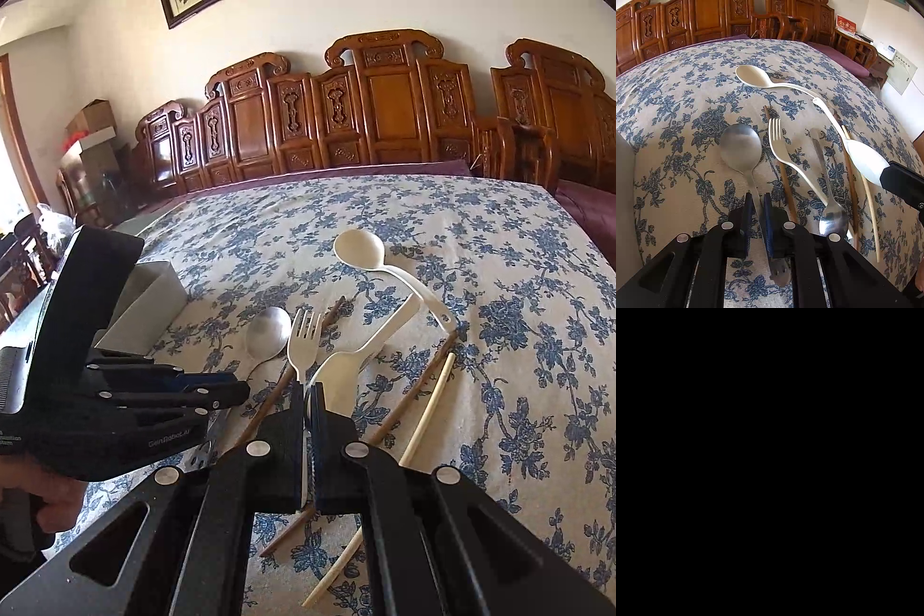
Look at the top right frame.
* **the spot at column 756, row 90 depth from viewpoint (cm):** 22.1
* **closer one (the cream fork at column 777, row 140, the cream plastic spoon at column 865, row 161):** cream plastic spoon
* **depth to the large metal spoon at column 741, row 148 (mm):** 148
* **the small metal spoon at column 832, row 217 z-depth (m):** 0.115
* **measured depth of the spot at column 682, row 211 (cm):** 11.0
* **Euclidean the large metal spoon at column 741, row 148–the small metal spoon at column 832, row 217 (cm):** 11.2
